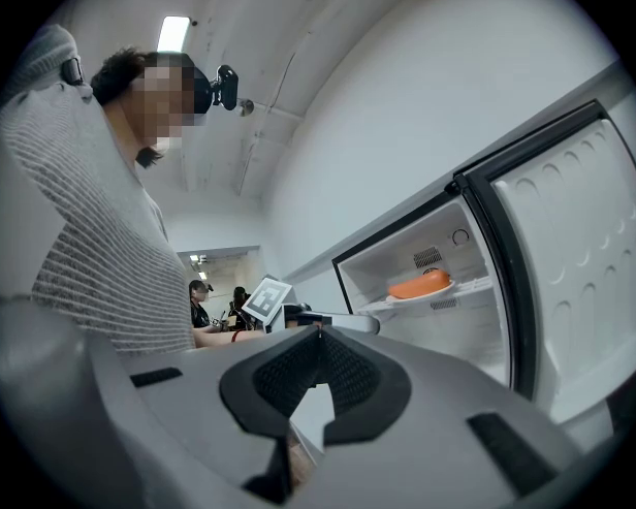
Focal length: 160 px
range to the spot at column 315, row 213 ... 159 centimetres
farther one between the spot at column 194, row 137 and the spot at column 200, row 236 ... the spot at column 200, row 236
the spot at column 347, row 171 vs the spot at column 262, row 256 farther ... the spot at column 262, row 256
camera depth of the spot at column 377, row 295 ... 54 centimetres
the spot at column 186, row 256 depth estimate ... 202 centimetres
